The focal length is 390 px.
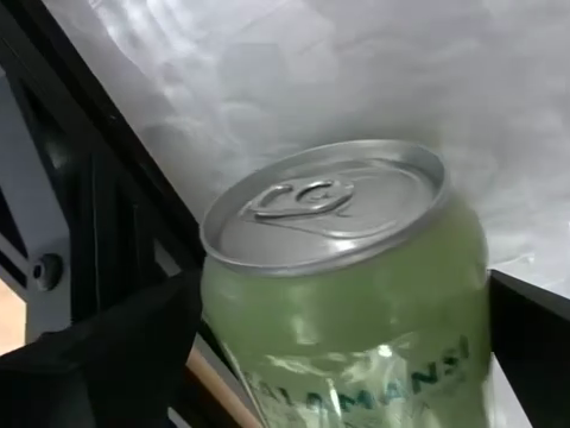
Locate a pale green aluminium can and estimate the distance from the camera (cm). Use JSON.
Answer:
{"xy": [346, 285], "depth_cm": 7.4}

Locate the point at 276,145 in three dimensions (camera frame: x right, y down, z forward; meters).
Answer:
(-0.003, -0.021, 0.120)

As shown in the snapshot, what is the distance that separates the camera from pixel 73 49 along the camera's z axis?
0.12 metres

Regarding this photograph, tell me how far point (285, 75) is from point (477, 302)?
77mm

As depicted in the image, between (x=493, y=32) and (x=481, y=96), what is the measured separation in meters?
0.02

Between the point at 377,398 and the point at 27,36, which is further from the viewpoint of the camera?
the point at 27,36

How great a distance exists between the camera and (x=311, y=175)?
10.6 centimetres

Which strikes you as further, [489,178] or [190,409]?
[190,409]

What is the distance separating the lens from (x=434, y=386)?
80mm

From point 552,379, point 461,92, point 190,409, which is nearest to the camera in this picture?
point 552,379

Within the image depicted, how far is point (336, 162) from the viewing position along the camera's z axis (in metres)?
0.11

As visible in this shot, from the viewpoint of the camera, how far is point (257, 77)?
0.11 meters

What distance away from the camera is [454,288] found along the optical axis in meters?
0.08

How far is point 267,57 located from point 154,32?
1.28 inches

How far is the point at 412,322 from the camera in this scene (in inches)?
2.98

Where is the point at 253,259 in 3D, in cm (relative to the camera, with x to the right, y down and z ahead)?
(-0.7, 1.0, 8.3)

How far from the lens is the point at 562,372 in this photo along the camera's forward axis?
7.2 centimetres

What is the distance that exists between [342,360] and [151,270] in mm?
67
